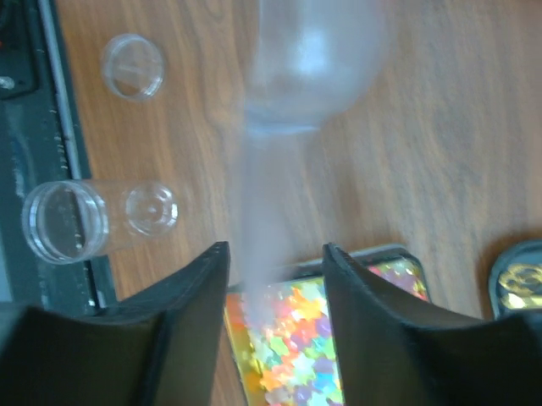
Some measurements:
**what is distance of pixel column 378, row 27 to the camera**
29 cm

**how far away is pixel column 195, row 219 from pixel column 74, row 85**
21 cm

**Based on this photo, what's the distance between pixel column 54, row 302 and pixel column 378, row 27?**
46 cm

